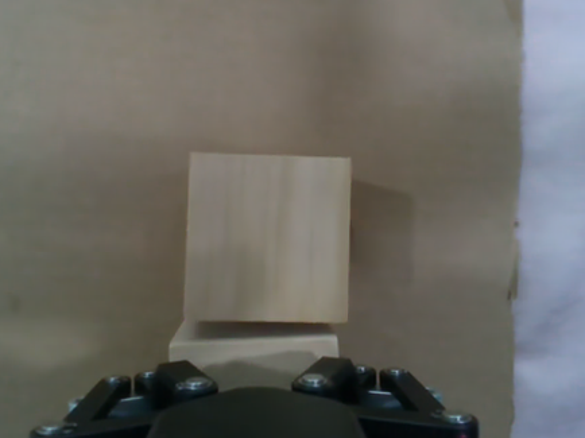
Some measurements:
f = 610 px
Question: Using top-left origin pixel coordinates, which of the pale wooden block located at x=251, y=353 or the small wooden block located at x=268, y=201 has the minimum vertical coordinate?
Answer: The small wooden block

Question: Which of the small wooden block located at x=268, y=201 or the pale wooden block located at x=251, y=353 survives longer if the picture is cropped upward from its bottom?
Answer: The small wooden block

